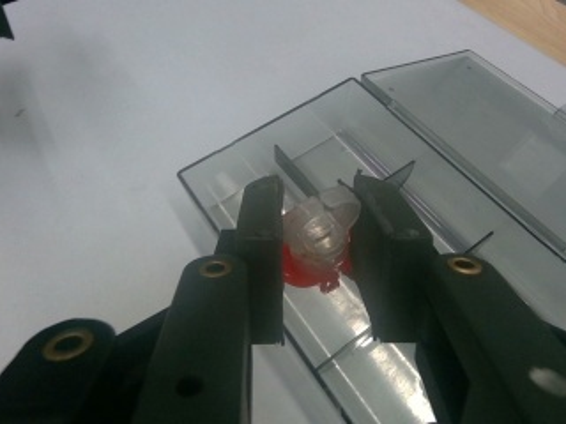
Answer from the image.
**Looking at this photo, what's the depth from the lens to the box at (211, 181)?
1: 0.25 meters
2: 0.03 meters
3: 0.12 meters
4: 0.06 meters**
1

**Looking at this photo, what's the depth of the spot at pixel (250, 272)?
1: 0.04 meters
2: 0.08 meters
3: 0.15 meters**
2

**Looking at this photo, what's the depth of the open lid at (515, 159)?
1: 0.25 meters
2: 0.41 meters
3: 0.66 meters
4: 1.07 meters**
1

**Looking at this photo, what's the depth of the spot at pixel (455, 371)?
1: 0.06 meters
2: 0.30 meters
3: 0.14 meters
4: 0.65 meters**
1

